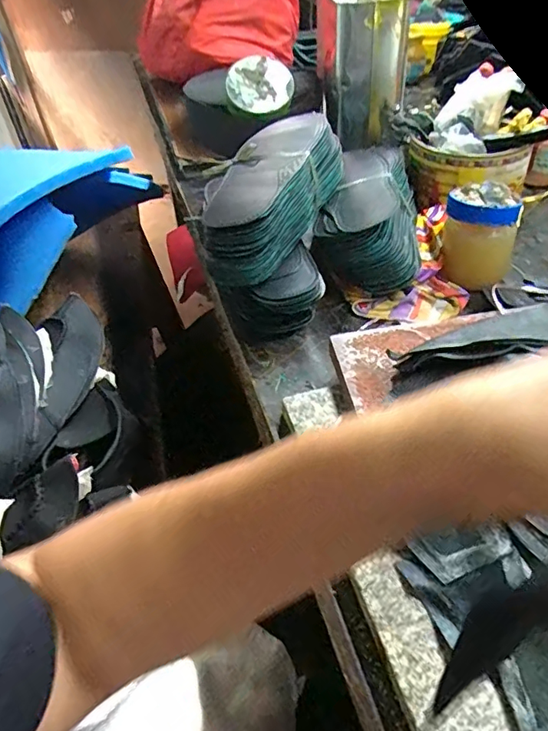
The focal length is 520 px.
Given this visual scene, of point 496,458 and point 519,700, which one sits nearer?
point 496,458

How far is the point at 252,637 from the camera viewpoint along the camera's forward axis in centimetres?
52.7

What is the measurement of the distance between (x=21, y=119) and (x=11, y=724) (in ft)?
8.718

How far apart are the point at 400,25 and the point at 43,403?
0.744m

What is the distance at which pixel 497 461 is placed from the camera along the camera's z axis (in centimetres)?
15.5

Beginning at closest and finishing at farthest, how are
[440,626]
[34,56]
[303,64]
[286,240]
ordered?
[440,626] → [286,240] → [303,64] → [34,56]

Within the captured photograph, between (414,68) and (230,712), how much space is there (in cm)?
124.0

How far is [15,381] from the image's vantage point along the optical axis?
69.5cm

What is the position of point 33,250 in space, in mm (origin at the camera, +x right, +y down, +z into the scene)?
(-367, -175, 797)

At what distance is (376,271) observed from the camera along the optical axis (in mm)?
557

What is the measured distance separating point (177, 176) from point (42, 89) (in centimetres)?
185.6

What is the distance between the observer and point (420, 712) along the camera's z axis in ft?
0.936

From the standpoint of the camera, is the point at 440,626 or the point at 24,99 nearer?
the point at 440,626

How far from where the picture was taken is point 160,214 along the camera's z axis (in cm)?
226.4

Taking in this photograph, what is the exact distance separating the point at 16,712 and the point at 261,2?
45.60 inches

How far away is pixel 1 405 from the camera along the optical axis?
0.650 meters

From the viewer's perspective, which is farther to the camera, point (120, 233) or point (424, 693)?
point (120, 233)

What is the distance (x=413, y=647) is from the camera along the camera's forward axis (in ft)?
1.018

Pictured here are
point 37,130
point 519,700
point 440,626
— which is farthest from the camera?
point 37,130

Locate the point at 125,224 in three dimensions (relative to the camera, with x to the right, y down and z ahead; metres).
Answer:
(-0.353, -0.334, 1.239)

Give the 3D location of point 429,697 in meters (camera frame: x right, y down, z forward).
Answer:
(0.086, 0.185, 0.290)

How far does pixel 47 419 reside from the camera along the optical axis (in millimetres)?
721

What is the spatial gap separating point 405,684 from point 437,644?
1.21 inches
